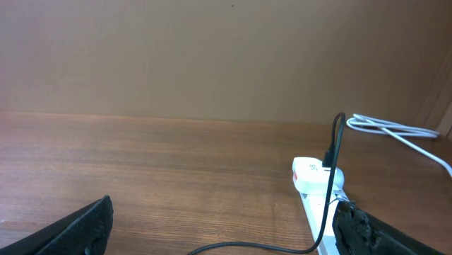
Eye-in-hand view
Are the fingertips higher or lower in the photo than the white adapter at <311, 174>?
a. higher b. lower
b
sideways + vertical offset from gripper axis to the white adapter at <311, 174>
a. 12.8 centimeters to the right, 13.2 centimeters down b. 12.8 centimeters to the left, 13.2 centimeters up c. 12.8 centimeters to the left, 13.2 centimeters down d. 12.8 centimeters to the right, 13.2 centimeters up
a
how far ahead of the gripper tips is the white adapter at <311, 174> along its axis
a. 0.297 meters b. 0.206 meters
b
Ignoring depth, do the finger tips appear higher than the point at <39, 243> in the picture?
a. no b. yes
b
